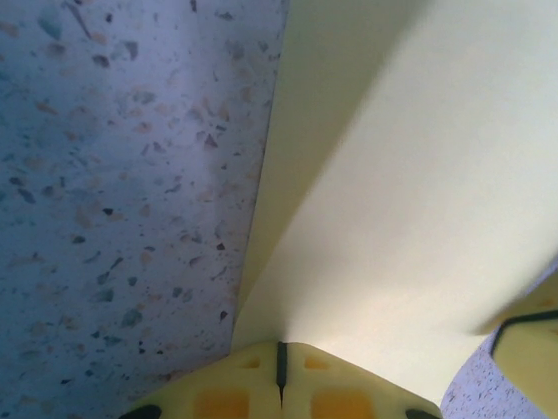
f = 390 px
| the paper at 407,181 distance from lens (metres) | 0.09 |
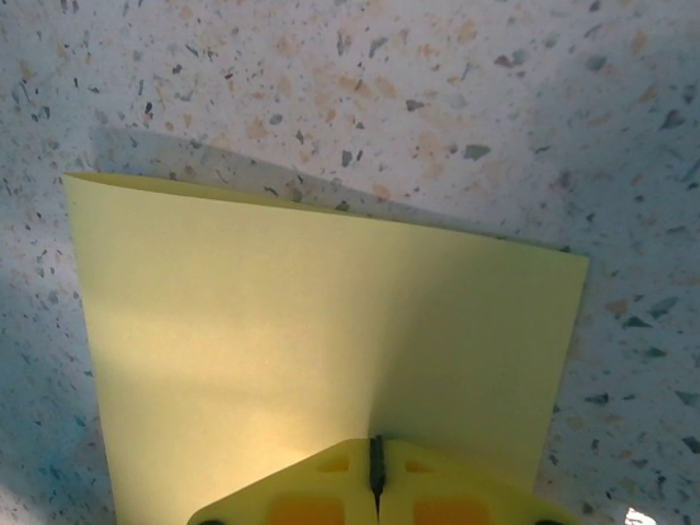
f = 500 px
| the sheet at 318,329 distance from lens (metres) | 0.09 |
